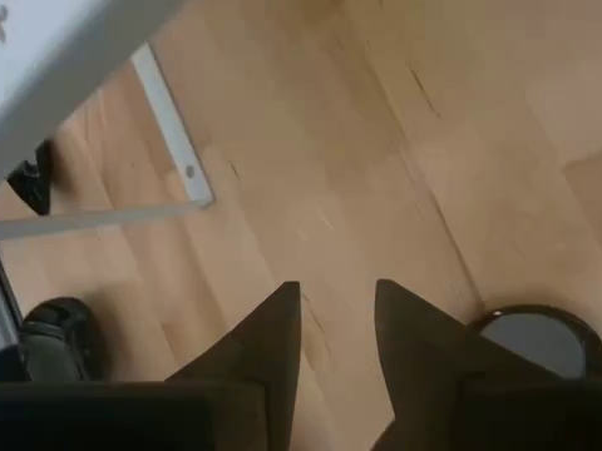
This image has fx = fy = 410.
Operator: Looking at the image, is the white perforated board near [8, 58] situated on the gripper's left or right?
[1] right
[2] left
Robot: 2
